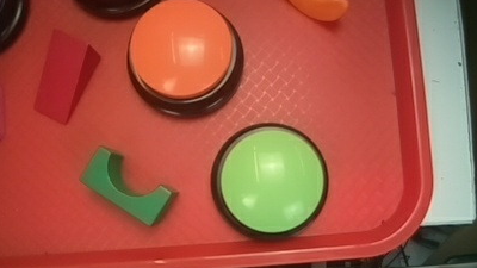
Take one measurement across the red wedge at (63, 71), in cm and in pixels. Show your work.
Physical size ≈ 6.5 cm
Endpoints: (43, 113), (79, 41)
Size in pixels = √((79 - 43)² + (113 - 41)²) = 80 px
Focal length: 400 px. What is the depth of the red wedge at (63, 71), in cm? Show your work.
Distance from the camera = focal length · physical size / size in pixels = 400 · 6.5 / 80 = 32.5 cm
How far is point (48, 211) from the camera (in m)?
0.311
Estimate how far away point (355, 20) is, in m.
0.323
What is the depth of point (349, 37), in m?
0.322
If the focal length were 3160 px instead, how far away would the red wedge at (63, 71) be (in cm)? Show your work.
Distance from the camera = focal length · physical size / size in pixels = 3160 · 6.5 / 80 = 256.8 cm
